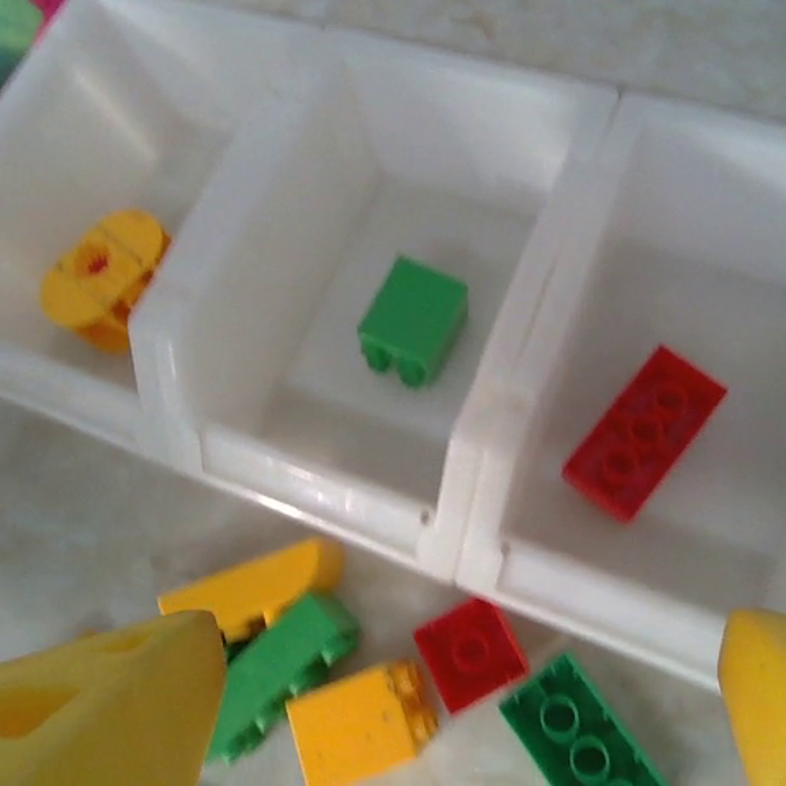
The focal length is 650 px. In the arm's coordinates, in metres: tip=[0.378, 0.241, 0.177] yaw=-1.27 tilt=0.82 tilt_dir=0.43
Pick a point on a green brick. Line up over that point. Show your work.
Green brick: at (575, 737)
Going straight down, the gripper lands at: (527, 641)
Gap right in the image: about 0.016 m
Gap up in the image: about -0.031 m
Image right, in the arm's axes = (cos(yaw), sin(yaw)) = (cos(-1.27), sin(-1.27)) = (0.296, -0.955)
Image up, in the arm's axes = (-sin(yaw), cos(yaw)) = (0.955, 0.296)
Move = gap right * image right + gap up * image up = 0.016 * (0.296, -0.955) + (-0.031) * (0.955, 0.296) = (-0.025, -0.024) m
Goal = tip + move = (0.378, 0.241) + (-0.025, -0.024) = (0.353, 0.217) m
Length of the move = sqrt((-0.025)^2 + (-0.024)^2) = 0.035 m
Lined up to begin with (within 0.02 m)? 0.035 >= 0.02, so no
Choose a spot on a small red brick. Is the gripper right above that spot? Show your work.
Small red brick: at (469, 652)
Going straight down, the gripper lands at: (527, 641)
Gap right in the image: about -0.020 m
Gap up in the image: about -0.003 m
Image right, in the arm's axes = (cos(yaw), sin(yaw)) = (cos(-1.27), sin(-1.27)) = (0.296, -0.955)
Image up, in the arm's axes = (-sin(yaw), cos(yaw)) = (0.955, 0.296)
Move = gap right * image right + gap up * image up = -0.020 * (0.296, -0.955) + (-0.003) * (0.955, 0.296) = (-0.009, 0.018) m
Goal = tip + move = (0.378, 0.241) + (-0.009, 0.018) = (0.369, 0.259) m
Length of the move = sqrt((-0.009)^2 + 0.018^2) = 0.02012 m
Lined up (within 0.02 m)? 0.02012 >= 0.02, so no
